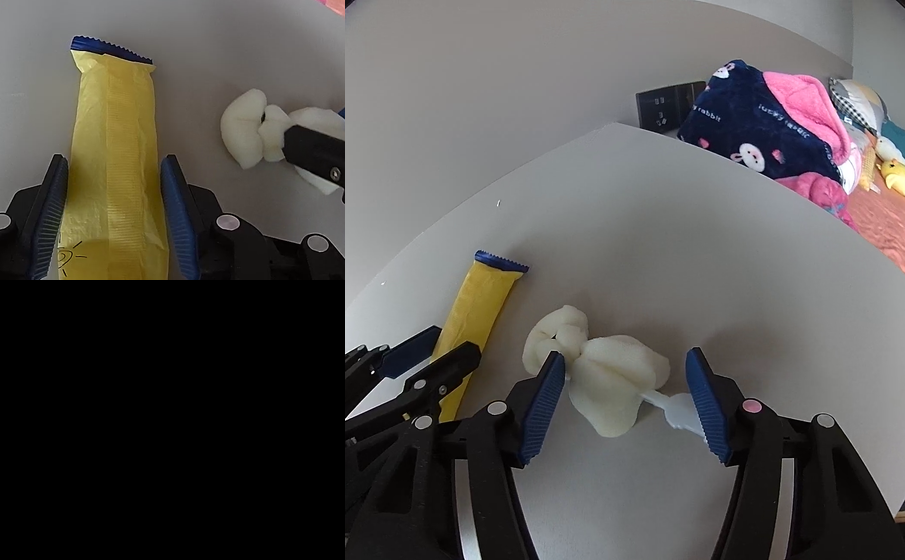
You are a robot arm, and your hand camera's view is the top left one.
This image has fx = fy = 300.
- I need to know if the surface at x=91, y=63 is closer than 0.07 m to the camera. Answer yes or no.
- no
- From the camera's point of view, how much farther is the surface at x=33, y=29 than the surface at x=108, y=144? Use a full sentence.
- The extra depth of the surface at x=33, y=29 over the surface at x=108, y=144 is 0.050 m.
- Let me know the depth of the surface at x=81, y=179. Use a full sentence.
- The surface at x=81, y=179 sits 0.111 m from the camera.
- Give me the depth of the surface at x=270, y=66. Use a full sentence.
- The distance between the lens and the surface at x=270, y=66 is 0.202 m.
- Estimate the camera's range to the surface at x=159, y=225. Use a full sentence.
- From where the picture was taken, the surface at x=159, y=225 is about 0.110 m away.
